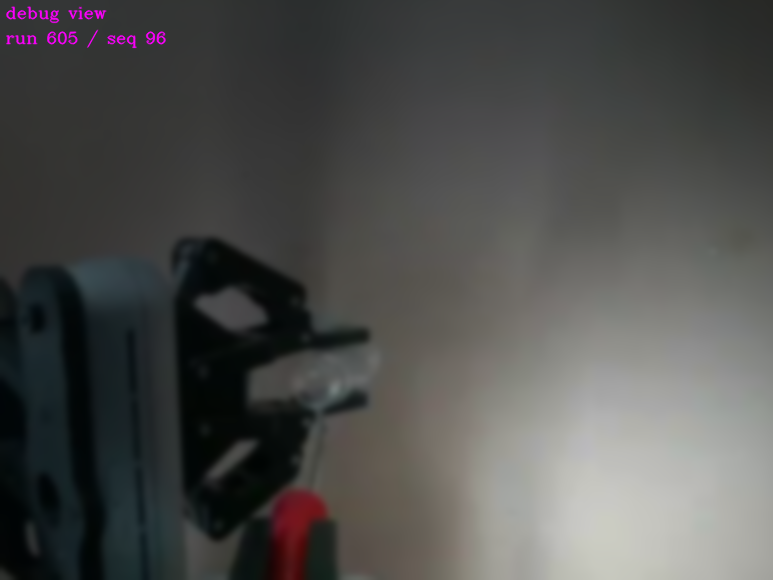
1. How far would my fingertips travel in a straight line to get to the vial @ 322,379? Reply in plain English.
The distance separating the vial @ 322,379 from the fingertips is 137mm.
